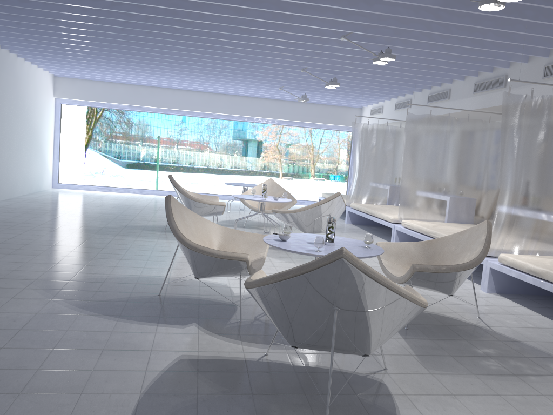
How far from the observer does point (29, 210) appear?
7.21m

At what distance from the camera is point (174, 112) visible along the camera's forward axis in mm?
11024

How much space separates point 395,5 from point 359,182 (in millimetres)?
4756

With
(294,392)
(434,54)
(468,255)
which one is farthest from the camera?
(434,54)

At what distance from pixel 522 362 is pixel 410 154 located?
13.4 feet

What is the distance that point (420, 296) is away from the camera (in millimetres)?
2313

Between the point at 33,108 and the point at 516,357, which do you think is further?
the point at 33,108

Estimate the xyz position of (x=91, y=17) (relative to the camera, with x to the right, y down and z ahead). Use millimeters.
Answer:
(-2137, -2193, 5533)

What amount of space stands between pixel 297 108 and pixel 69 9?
672 cm

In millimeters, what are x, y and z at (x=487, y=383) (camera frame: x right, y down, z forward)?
(1113, 930, 2527)

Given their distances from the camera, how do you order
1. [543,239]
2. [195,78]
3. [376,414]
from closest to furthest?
[376,414], [543,239], [195,78]

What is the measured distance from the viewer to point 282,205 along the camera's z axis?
762cm

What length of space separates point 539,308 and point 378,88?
5.47m

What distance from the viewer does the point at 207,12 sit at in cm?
472

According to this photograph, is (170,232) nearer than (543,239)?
No

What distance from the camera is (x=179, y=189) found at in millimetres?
6162

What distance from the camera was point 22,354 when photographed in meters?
2.41

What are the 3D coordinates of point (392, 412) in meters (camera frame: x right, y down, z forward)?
(0.52, 0.92, 2.15)

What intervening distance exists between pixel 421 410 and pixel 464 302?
213cm

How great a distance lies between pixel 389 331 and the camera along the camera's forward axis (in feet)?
7.06

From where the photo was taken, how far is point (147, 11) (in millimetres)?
4963

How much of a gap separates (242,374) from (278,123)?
31.0ft

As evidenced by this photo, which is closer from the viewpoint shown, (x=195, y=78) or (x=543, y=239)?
(x=543, y=239)
